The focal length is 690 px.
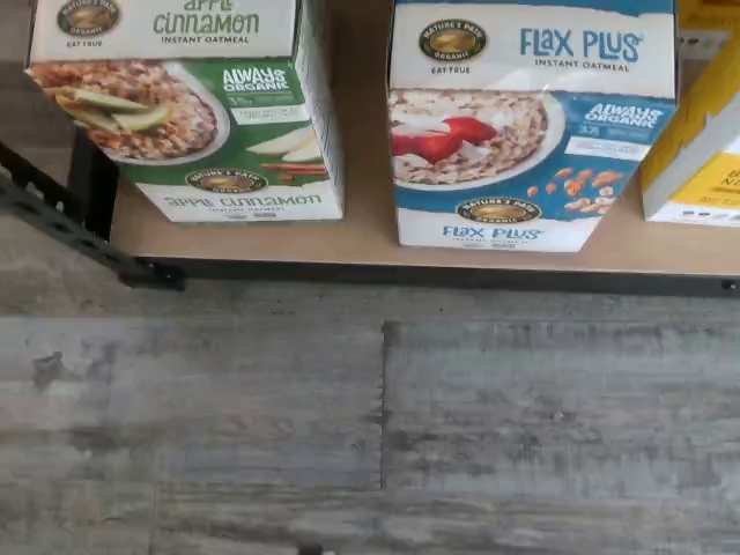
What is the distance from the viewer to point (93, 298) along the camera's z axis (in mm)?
593

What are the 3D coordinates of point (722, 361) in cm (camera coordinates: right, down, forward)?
(26.6, 5.5, 54.6)

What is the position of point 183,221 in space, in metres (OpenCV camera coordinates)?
(-0.142, -0.050, 0.504)

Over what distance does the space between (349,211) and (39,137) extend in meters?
0.31

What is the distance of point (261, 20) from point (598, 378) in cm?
37.4

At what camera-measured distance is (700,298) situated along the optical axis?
0.56 meters

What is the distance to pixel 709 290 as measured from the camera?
528mm

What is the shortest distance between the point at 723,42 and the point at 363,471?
0.41 m

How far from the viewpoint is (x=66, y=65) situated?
31.9 cm

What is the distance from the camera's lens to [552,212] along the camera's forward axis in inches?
16.19

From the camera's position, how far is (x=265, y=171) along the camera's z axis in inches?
16.36

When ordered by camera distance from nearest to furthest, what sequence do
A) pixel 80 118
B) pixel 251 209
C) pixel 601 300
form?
pixel 80 118 < pixel 251 209 < pixel 601 300

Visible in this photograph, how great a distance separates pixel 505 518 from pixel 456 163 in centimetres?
29.6

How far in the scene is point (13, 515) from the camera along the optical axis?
1.839ft

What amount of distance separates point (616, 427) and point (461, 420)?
0.12 metres

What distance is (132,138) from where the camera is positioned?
14.79 inches

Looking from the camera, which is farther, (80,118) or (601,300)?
(601,300)

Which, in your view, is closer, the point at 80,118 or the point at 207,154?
the point at 80,118

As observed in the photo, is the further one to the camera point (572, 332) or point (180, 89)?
point (572, 332)

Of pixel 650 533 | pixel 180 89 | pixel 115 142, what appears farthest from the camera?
pixel 650 533

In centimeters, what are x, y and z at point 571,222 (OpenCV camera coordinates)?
(11.7, -4.1, 42.4)

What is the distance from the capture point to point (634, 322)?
55.6 centimetres

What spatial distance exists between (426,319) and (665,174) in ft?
0.69
